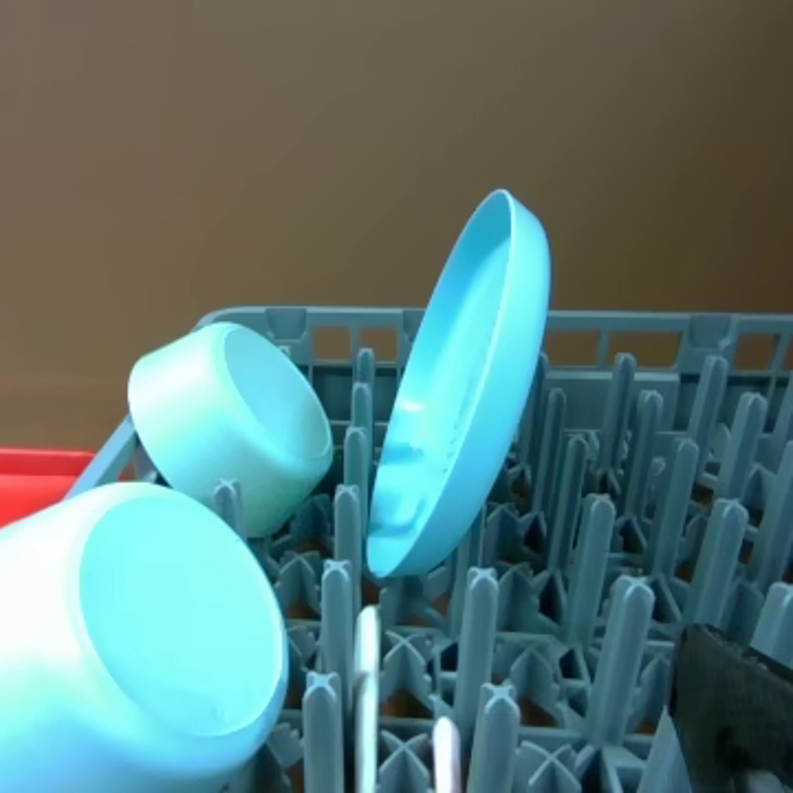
does the tool need to go right to center on the blue bowl located at (126, 639)

no

How far in front of the tool tip does the blue bowl located at (126, 639) sit along the gripper's axis, ignoring sideways offset? (Unit: centimeters)

8.7

